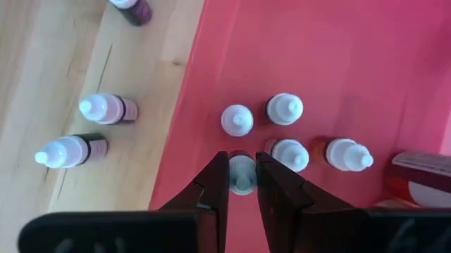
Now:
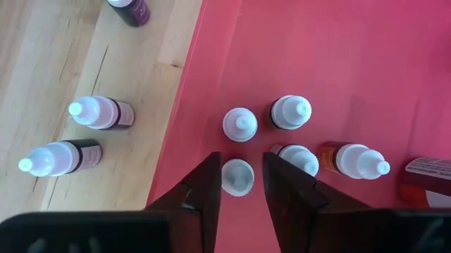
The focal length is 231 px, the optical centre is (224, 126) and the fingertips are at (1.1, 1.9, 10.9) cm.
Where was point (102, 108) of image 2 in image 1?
[109, 105]
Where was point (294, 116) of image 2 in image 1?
[287, 113]
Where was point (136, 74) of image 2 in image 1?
[139, 71]
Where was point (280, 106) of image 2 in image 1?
[274, 104]
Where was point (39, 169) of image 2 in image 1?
[53, 161]
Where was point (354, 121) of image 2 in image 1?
[345, 117]
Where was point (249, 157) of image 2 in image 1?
[246, 150]
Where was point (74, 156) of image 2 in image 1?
[83, 149]
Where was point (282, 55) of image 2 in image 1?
[278, 54]
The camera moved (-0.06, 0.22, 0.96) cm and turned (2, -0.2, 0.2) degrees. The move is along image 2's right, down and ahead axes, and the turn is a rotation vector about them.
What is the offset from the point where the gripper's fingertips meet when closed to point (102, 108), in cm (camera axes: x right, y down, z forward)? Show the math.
Match in image 1: (109, 105)
Lens distortion: small
Without the rotation = (109, 105) rotated by (-2, 0.2, -0.2) degrees = (110, 114)
Parallax in x = 110 - 102 = 8 px, too small to triangulate
Depth ≈ 11.3 cm
Right of the camera = (x - centre x) × depth / focal length = (102 - 224) × 11.3 / 231 = -6.0 cm
Down from the camera = (y - centre y) × depth / focal length = (108 - 126) × 11.3 / 231 = -0.9 cm
From the fingertips = (right, down, depth) - fingertips = (-6.0, -0.9, 11.3) - (1.1, 1.9, 10.9) = (-7.1, -2.8, 0.4) cm
Between the fingers? no
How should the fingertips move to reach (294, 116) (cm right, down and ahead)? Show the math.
Match in image 1: (287, 113)
Lens distortion: small
Without the rotation = (287, 113) rotated by (-2, 0.2, -0.2) degrees = (288, 121)
Parallax in x = 288 - 294 = -6 px, too small to triangulate
Depth ≈ 10.7 cm
Right of the camera = (x - centre x) × depth / focal length = (294 - 224) × 10.7 / 231 = 3.2 cm
Down from the camera = (y - centre y) × depth / focal length = (116 - 126) × 10.7 / 231 = -0.5 cm
From the fingertips = (right, down, depth) - fingertips = (3.2, -0.5, 10.7) - (1.1, 1.9, 10.9) = (2.1, -2.4, -0.2) cm
Between the fingers? no
